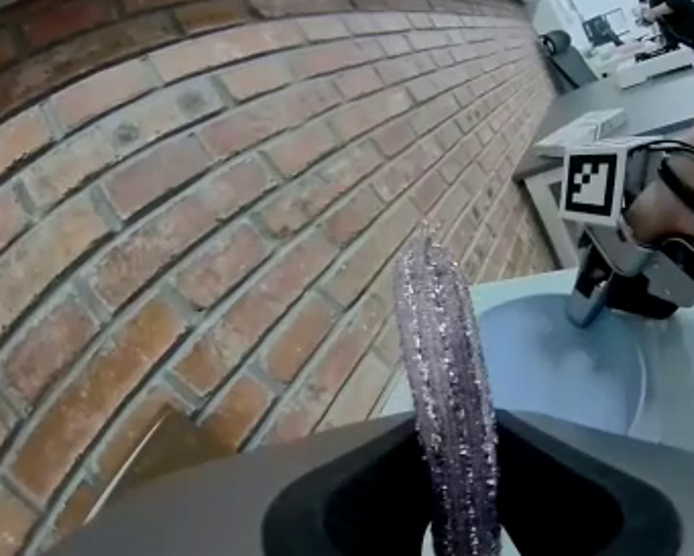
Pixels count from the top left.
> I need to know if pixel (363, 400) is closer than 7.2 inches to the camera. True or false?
False
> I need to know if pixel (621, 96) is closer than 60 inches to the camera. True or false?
True
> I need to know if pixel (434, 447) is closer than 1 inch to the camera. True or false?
False
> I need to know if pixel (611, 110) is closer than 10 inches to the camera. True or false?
False
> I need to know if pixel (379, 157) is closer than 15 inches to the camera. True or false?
False
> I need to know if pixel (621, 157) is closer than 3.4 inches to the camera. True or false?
False
